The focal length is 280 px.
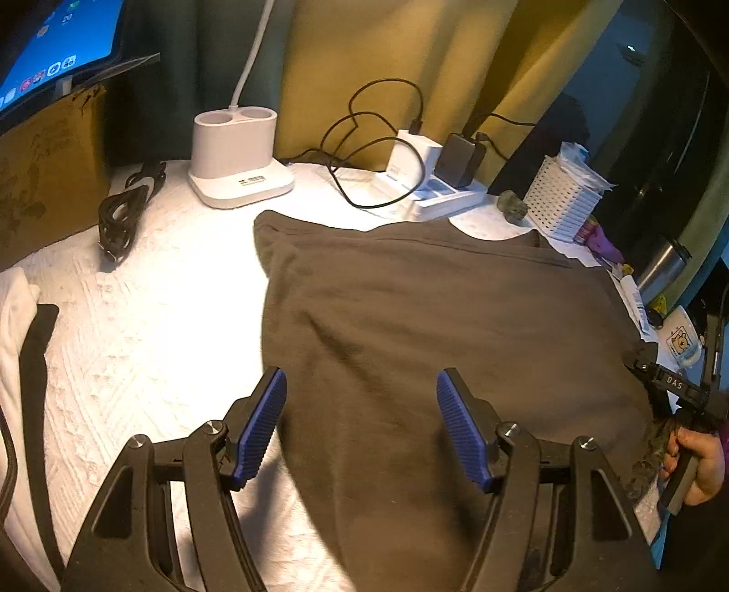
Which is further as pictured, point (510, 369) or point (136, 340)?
point (510, 369)

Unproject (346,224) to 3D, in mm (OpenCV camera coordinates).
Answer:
(-15, -71, 250)

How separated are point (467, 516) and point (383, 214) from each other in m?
0.265

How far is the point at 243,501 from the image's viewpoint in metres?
0.096

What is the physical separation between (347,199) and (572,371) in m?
0.276

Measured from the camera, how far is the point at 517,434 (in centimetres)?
6.9

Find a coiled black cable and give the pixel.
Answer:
(123, 214)

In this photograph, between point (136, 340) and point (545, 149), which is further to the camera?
point (545, 149)

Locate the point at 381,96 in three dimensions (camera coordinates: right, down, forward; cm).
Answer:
(2.1, -22.8, 24.9)

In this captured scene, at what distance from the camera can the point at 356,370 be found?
0.149 m

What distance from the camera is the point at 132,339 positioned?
124 mm

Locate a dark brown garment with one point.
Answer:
(433,319)

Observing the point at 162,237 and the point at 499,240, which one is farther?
the point at 499,240

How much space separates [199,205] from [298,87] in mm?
165

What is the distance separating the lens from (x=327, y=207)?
0.261 metres

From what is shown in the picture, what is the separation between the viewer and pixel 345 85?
0.237m

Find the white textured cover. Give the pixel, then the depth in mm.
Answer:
(151, 328), 133 mm

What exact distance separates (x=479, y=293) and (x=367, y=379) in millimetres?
129

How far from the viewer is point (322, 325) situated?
161mm

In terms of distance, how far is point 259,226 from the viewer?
0.204 meters
